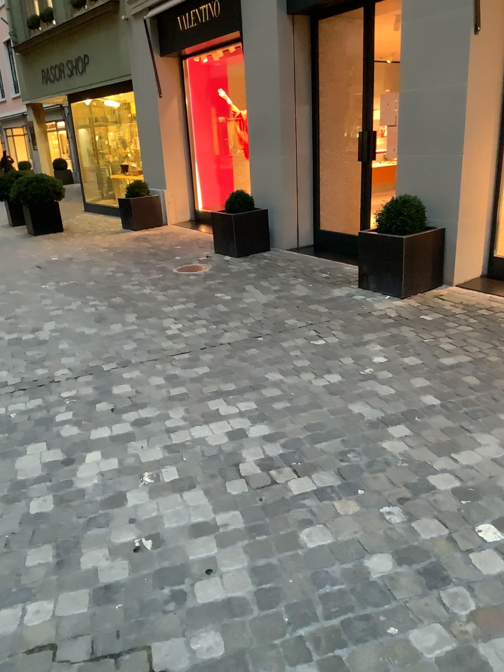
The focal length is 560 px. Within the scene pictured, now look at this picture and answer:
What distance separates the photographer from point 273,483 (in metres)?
2.23

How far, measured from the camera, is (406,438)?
8.14ft

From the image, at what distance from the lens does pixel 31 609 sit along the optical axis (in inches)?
66.7

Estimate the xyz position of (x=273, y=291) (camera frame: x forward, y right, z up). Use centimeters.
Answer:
(493, 20, 33)

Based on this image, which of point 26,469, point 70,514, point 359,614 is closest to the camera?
point 359,614

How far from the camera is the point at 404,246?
177 inches

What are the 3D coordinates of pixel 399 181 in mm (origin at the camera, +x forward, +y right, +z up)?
(4945, 1317, 1312)

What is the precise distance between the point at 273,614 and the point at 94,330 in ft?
9.95

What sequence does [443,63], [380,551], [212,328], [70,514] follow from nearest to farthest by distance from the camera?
1. [380,551]
2. [70,514]
3. [212,328]
4. [443,63]

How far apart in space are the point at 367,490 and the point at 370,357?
139cm

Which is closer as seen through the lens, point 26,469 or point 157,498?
point 157,498

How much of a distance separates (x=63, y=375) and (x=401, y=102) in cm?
350

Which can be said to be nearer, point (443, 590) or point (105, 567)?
point (443, 590)

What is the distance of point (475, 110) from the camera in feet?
14.3

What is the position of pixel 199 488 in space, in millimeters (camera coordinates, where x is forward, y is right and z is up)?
(2229, -206, -640)

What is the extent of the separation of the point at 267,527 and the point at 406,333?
7.10 ft

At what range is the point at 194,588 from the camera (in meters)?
1.73

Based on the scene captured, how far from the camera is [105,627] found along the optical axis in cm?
161

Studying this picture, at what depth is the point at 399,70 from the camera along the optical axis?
4637 millimetres

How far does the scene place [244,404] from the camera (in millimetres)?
2906

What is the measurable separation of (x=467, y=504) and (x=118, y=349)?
254cm

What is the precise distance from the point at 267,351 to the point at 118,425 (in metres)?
1.18

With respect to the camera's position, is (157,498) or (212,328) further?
(212,328)
